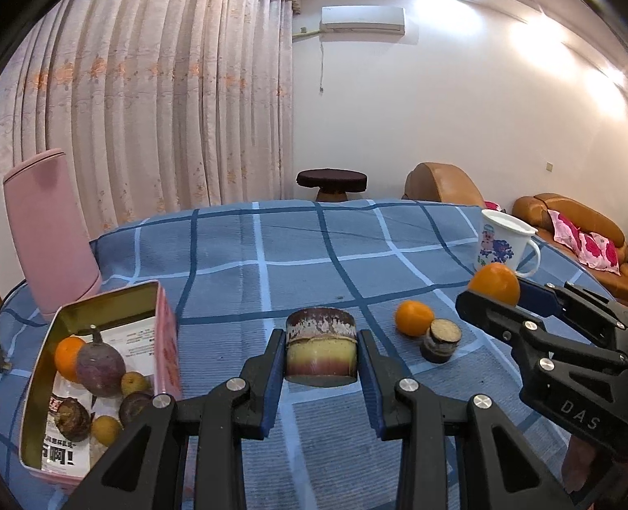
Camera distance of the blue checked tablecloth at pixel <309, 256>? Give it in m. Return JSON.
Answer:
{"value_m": 0.370}
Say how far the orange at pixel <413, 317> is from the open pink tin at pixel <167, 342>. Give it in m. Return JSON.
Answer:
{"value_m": 0.223}
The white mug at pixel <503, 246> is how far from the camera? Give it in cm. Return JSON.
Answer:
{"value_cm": 29.7}
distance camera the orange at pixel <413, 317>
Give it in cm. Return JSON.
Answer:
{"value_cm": 22.1}
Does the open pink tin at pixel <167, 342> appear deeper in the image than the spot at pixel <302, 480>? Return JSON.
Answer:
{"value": true}
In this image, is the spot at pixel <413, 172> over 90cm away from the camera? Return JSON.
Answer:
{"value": true}
